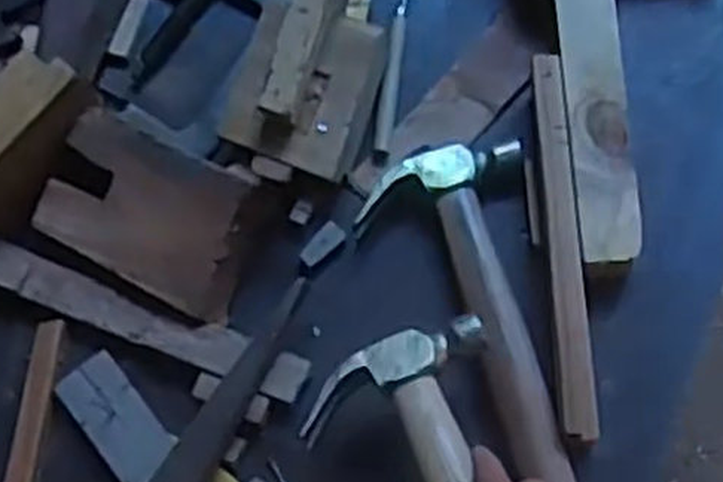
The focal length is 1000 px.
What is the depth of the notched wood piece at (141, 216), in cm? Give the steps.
Edges: (49, 180), (242, 271)
Physical span ≈ 13.8 cm
Apparent span = √((242 − 49)² + (271 − 180)²) = 213 px
Depth = focal length × physical span ÷ apparent span = 1000 × 13.8 ÷ 213 = 64.8 cm
